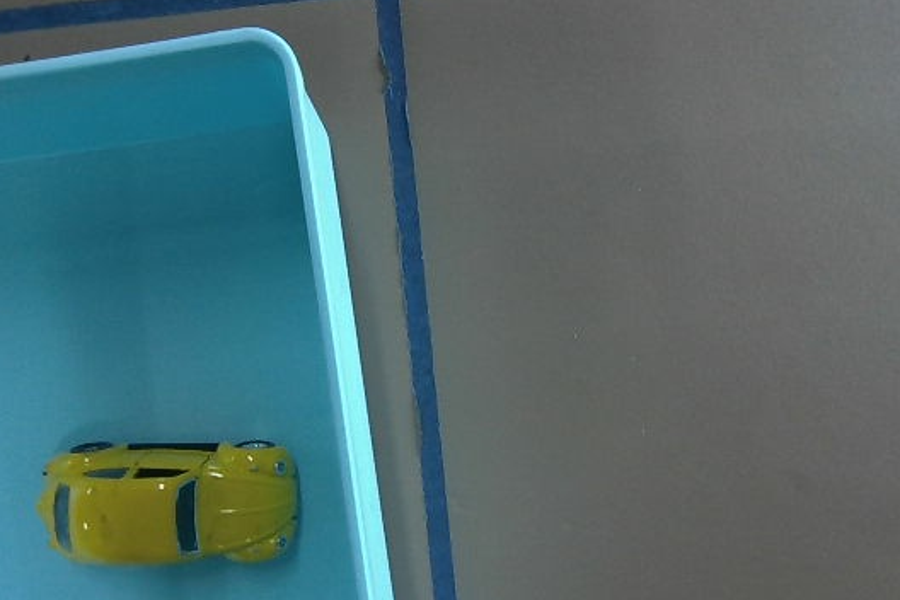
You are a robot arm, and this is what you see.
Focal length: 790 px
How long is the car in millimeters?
106mm.
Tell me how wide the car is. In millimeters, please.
51mm.
